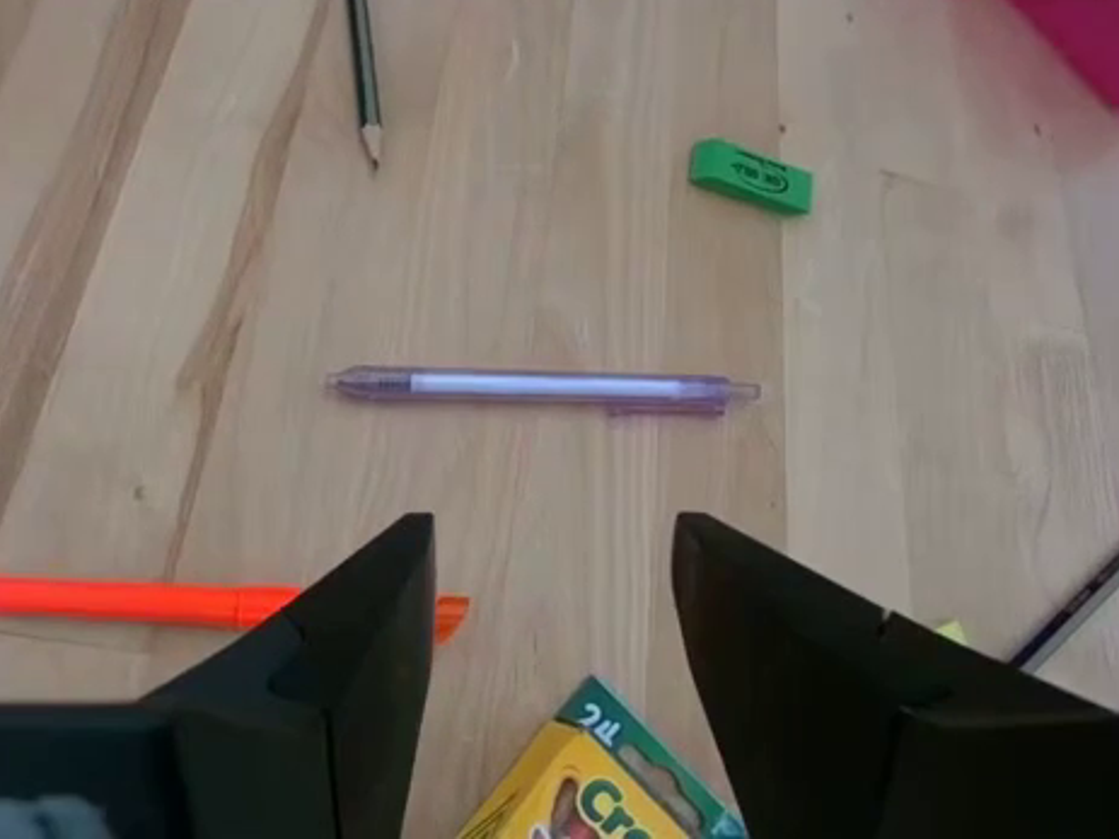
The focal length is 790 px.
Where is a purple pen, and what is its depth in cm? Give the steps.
Position in the image: (632, 392)
Endpoints: (329, 384), (757, 396)
Apparent size = sqrt((757 - 329)^2 + (396 - 384)^2) = 428 px
Actual size ≈ 14.7 cm
Distance = focal length * actual size / apparent size = 790 * 14.7 / 428 = 27.1 cm
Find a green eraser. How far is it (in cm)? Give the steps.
Position in the image: (733, 172)
Endpoints: (692, 156), (811, 199)
Apparent size = sqrt((811 - 692)^2 + (199 - 156)^2) = 127 px
Actual size ≈ 5.0 cm
Distance = focal length * actual size / apparent size = 790 * 5.0 / 127 = 31.1 cm
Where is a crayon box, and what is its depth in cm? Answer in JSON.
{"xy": [595, 787], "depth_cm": 19.2}
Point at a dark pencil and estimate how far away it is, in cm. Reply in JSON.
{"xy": [368, 110], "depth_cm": 27.6}
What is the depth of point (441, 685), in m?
0.219
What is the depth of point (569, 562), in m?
0.239
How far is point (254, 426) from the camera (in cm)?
23.2
